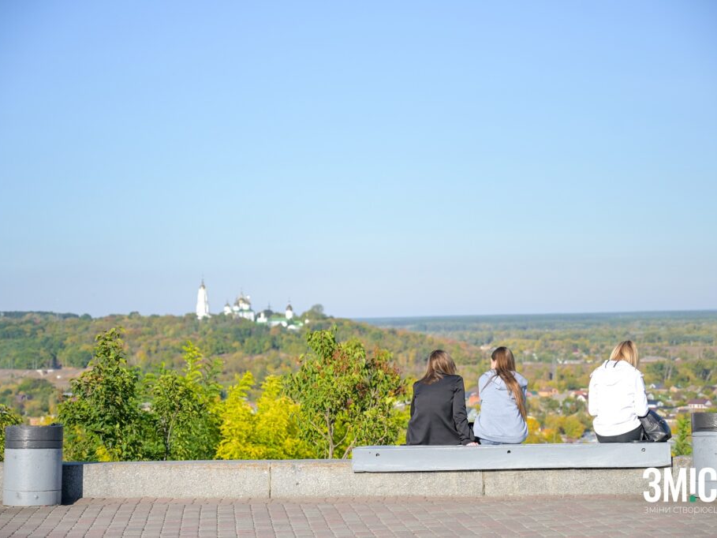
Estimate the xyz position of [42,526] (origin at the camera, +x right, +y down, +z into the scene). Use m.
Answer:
(-2.69, 2.19, 8.41)

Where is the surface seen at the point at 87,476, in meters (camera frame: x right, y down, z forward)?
(-2.64, 2.03, 9.66)

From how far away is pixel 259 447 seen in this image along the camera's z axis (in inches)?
829

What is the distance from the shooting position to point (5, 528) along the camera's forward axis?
8374mm

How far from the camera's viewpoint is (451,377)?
978 cm

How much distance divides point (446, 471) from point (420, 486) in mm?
292

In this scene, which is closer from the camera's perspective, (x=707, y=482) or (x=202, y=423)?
(x=707, y=482)

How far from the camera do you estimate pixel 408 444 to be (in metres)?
9.90

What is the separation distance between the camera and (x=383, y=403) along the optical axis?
16.8 metres

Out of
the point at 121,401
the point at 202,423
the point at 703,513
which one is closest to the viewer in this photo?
the point at 703,513

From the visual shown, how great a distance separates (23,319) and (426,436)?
69.4 m

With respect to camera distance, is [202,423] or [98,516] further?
[202,423]

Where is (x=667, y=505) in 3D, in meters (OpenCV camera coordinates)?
(2.85, 2.18, 9.16)

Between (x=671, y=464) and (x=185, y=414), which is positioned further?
(x=185, y=414)

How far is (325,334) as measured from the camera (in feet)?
57.0

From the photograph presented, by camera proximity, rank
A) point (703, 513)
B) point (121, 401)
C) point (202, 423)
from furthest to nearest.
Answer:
point (202, 423)
point (121, 401)
point (703, 513)

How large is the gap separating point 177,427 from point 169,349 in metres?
42.4

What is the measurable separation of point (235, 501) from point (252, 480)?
269mm

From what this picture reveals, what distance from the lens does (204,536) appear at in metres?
7.93

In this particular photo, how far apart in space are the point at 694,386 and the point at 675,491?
49777 mm

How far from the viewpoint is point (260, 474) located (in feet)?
31.8

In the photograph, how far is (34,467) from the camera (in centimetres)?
927

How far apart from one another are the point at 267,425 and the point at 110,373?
6058 mm
